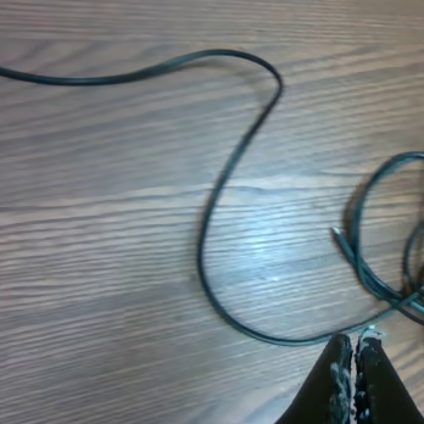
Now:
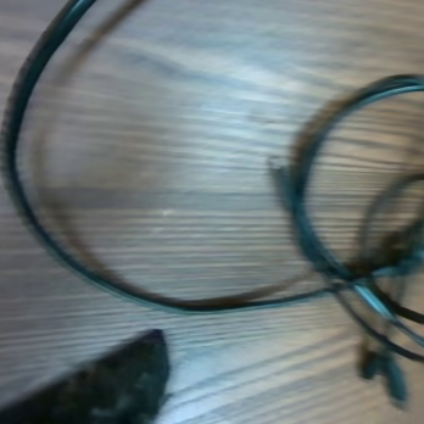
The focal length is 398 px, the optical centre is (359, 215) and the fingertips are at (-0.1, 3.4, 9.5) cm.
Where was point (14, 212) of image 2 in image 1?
[190, 296]
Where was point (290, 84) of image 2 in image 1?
[330, 182]
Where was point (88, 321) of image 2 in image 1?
[240, 361]
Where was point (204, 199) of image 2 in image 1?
[295, 265]
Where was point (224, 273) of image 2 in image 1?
[319, 313]
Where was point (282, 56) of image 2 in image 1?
[320, 166]
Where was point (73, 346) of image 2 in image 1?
[234, 381]
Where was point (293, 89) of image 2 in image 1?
[332, 184]
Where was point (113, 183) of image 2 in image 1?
[240, 266]
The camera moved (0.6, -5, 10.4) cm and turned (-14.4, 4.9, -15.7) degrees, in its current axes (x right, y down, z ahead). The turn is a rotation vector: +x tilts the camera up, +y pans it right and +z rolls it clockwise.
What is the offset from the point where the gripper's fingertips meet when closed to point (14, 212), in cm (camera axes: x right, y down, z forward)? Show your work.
Match in image 1: (190, 296)
Lens distortion: small
Without the rotation = (190, 296) rotated by (14.4, -4.9, 15.7) degrees = (147, 142)
Disparity in x = 147 - 14 = 133 px
Pixels from centre = 147 - 359 = -212 px
Depth = (focal length * move right - pixels from centre * move ahead) / disparity = (398 * 0.6 - (-212) * 10.4) / 133 = (238.8 - (-2204.8)) / 133 = 2443.6 / 133 = 18.4 cm
Right of the camera: about -16.2 cm
Down from the camera: about -0.1 cm
Offset = (right, down, depth) - fingertips = (-16.2, -0.1, 18.4) - (-0.1, 3.4, 9.5) = (-16.1, -3.5, 8.9) cm
Between the fingers? no
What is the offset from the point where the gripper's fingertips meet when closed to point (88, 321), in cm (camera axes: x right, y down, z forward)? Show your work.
Match in image 1: (240, 361)
Lens distortion: small
Without the rotation = (240, 361) rotated by (14.4, -4.9, 15.7) degrees = (187, 218)
Disparity in y = 218 - 321 = -103 px
Pixels from centre = 218 - 215 = 3 px
Depth = (focal length * move down - pixels from centre * move ahead) / disparity = (398 * (-5) - 3 * 10.4) / (-103) = (-1990 - 31.2) / (-103) = -2021.2 / (-103) = 19.6 cm
Right of the camera: about -13.5 cm
Down from the camera: about 5.3 cm
Offset = (right, down, depth) - fingertips = (-13.5, 5.3, 19.6) - (-0.1, 3.4, 9.5) = (-13.4, 1.9, 10.1) cm
Between the fingers? no
